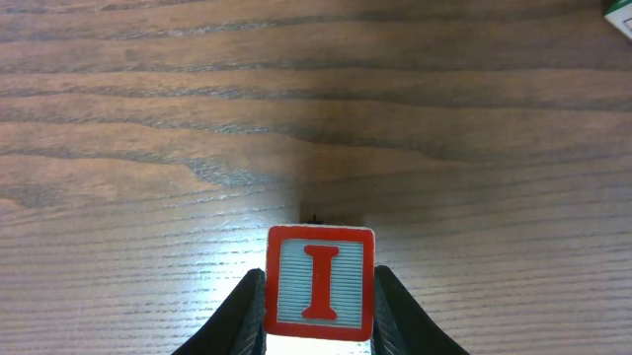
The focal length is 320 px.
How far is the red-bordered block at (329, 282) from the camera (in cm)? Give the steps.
Actual size ≈ 2.8 cm
Endpoints: (266, 280), (372, 284)
Size in pixels = sqrt((372 - 266)^2 + (284 - 280)^2) = 106 px
Distance from the camera = focal length * actual size / size in pixels = 320 * 2.8 / 106 = 8.5 cm
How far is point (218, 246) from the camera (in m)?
0.13
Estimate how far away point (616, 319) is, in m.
0.12
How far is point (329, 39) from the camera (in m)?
0.12
